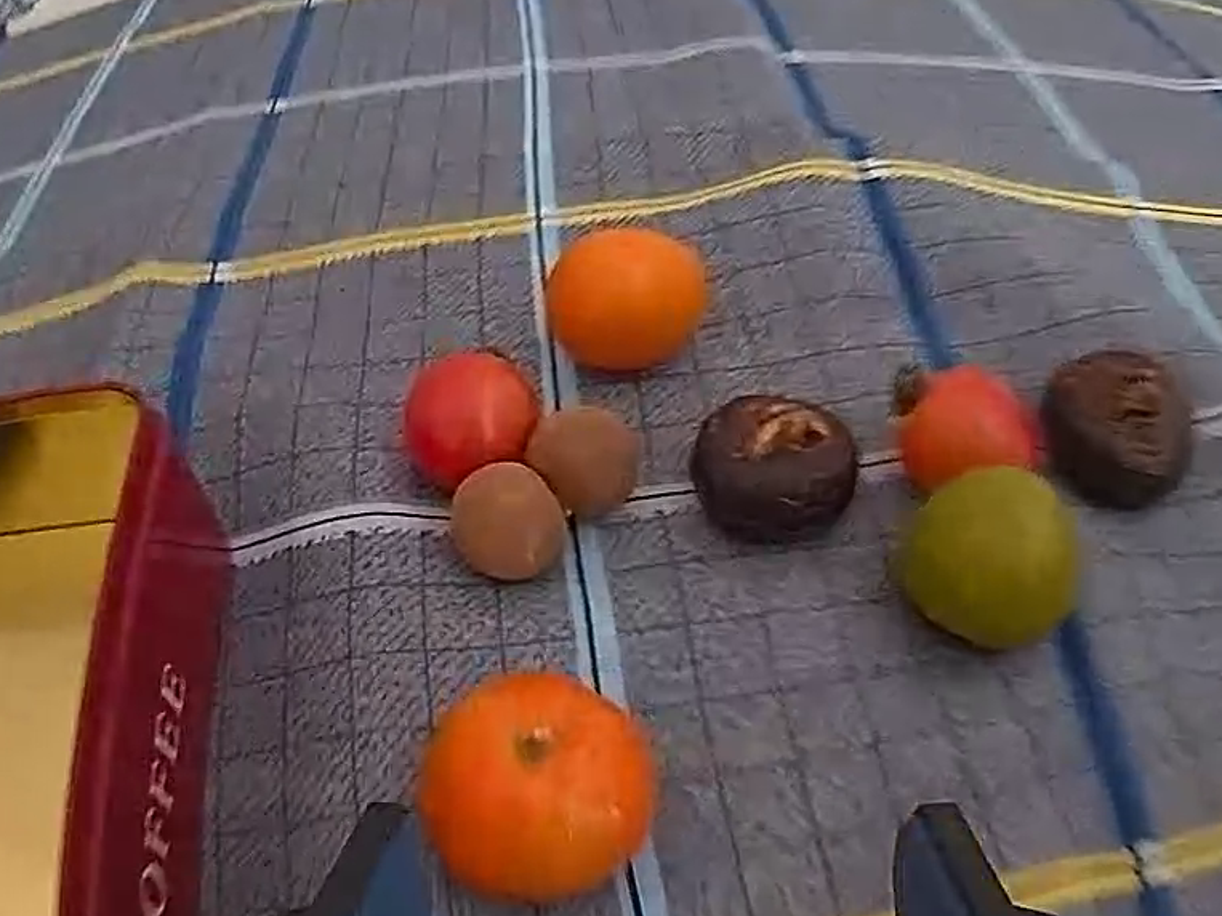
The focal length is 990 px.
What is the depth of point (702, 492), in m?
0.217
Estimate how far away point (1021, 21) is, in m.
0.394
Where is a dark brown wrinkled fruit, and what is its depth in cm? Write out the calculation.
Position in the image: (775, 470)
Endpoints: (691, 469), (857, 469)
Size in the image = 857 − 691 = 166 px
Real size ≈ 3.7 cm
Distance = focal length × real size ÷ size in the image = 990 × 3.7 ÷ 166 = 22.1 cm
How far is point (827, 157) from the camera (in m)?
0.307
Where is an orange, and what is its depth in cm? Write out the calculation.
Position in the image: (625, 289)
Endpoints: (546, 299), (707, 299)
Size in the image = 707 − 546 = 161 px
Real size ≈ 4.0 cm
Distance = focal length × real size ÷ size in the image = 990 × 4.0 ÷ 161 = 24.6 cm
